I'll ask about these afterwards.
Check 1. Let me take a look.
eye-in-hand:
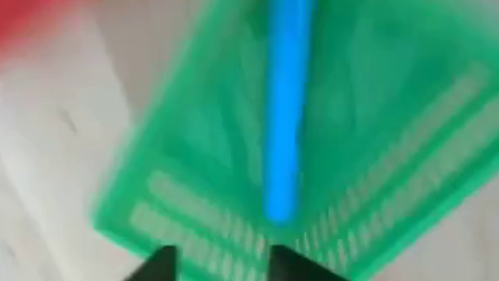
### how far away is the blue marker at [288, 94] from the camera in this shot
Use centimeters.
20.1

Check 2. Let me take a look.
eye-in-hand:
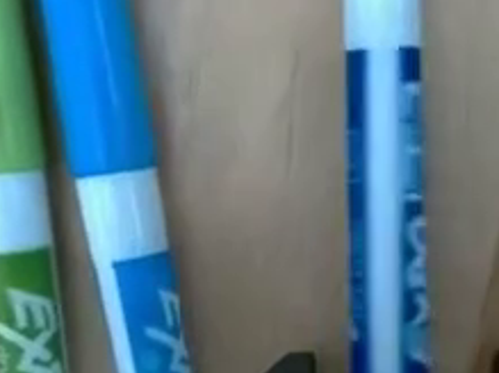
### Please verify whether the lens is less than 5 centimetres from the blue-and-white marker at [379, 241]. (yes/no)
no

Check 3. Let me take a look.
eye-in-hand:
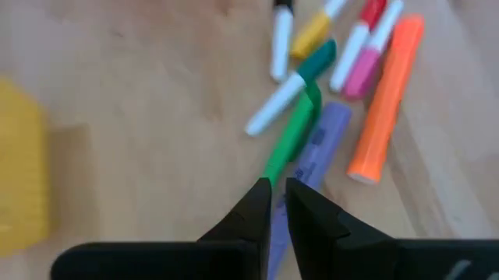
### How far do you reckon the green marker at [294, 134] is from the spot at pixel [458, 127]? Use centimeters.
11.2

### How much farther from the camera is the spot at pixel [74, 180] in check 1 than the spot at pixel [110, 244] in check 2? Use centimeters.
16.3

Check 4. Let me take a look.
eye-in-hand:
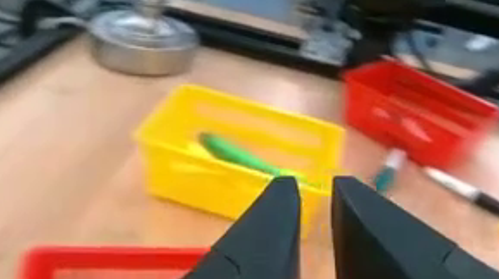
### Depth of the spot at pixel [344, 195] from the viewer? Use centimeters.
9.5

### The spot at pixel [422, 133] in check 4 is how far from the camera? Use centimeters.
57.4

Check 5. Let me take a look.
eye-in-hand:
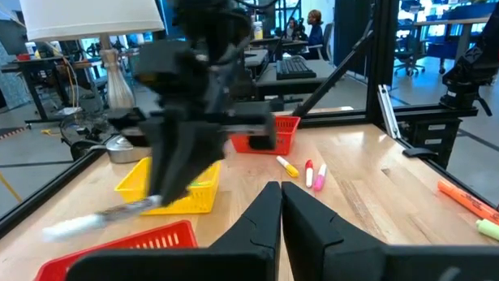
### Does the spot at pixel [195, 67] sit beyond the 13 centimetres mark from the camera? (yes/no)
yes

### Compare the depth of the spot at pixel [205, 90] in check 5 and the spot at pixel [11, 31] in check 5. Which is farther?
spot at pixel [11, 31] in check 5

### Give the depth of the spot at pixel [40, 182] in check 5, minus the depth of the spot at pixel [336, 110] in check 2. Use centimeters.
222.6

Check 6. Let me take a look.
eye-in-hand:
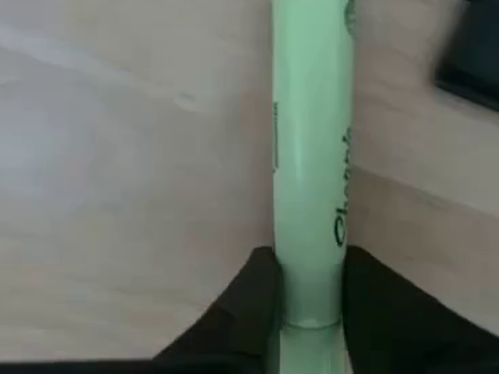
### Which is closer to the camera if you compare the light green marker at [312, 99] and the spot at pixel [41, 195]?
light green marker at [312, 99]

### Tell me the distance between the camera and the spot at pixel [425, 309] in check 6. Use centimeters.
7.1

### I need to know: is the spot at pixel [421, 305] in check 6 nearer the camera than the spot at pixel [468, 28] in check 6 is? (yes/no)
yes

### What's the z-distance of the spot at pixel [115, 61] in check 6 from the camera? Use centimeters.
11.2

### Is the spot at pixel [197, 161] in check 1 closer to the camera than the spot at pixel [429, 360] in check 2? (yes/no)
no

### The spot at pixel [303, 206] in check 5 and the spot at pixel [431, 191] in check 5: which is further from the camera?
spot at pixel [431, 191] in check 5

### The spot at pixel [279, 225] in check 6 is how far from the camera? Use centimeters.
9.4

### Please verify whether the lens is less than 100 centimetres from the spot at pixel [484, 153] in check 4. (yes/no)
yes

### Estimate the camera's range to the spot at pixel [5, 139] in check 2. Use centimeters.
10.2

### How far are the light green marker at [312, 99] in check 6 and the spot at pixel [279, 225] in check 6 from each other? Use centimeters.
2.7

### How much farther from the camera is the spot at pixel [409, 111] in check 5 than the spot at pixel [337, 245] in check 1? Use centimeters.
51.1

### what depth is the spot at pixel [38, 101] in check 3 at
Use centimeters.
17.9

